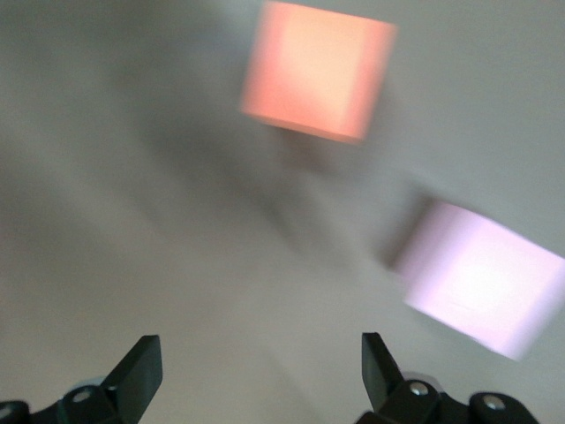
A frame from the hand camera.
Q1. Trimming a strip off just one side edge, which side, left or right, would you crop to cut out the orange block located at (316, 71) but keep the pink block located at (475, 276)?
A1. left

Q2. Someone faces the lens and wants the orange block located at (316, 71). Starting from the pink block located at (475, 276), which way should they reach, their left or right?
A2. right

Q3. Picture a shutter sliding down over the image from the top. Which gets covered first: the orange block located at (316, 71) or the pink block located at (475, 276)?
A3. the orange block

